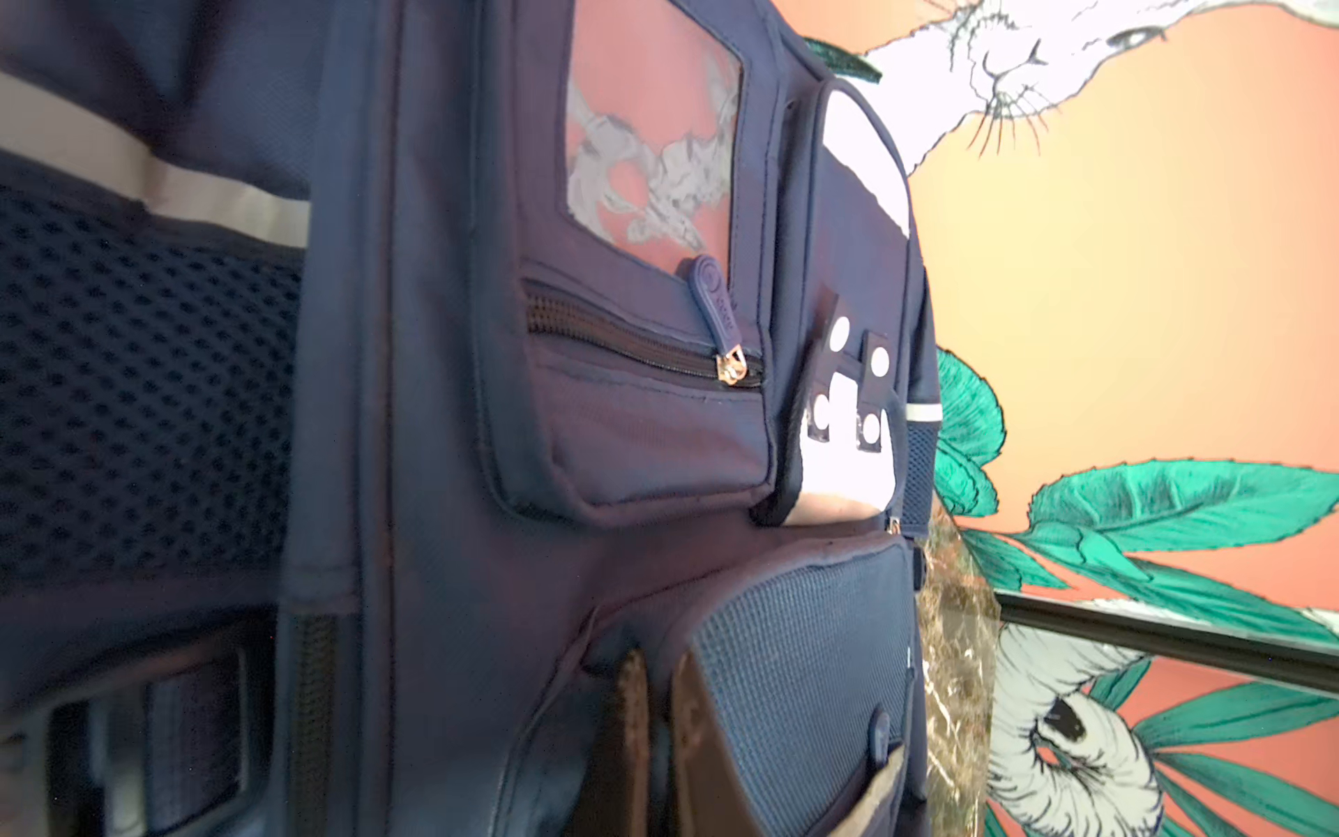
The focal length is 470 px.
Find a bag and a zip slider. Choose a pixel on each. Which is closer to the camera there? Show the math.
Bag: pixel (392, 623), depth ≈ 8.8 cm
Zip slider: pixel (704, 268), depth ≈ 14.5 cm
Compare the depths: 8.8 < 14.5
Closer: bag
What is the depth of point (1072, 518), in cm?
48.7
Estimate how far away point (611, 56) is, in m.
0.128
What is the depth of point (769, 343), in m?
0.171
